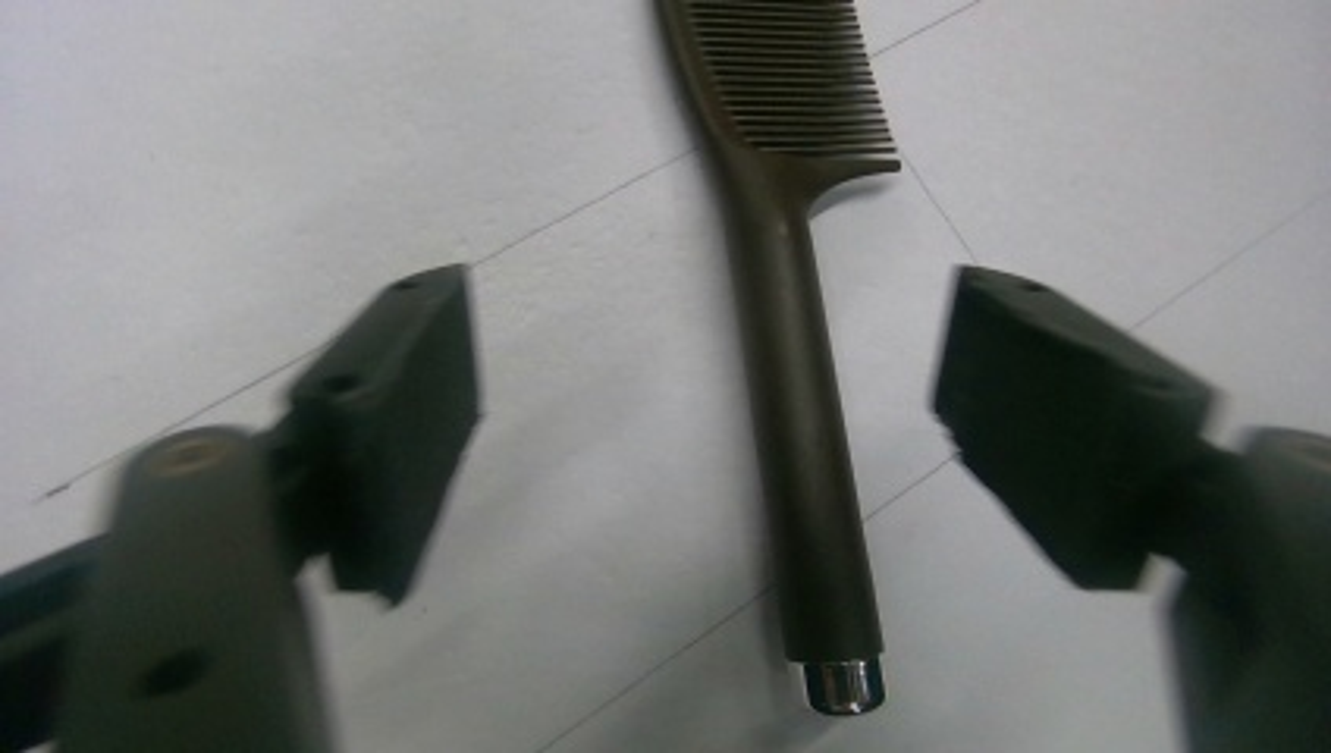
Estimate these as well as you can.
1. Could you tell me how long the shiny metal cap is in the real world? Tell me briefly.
The estimate for the length of the shiny metal cap is 1.5 cm.
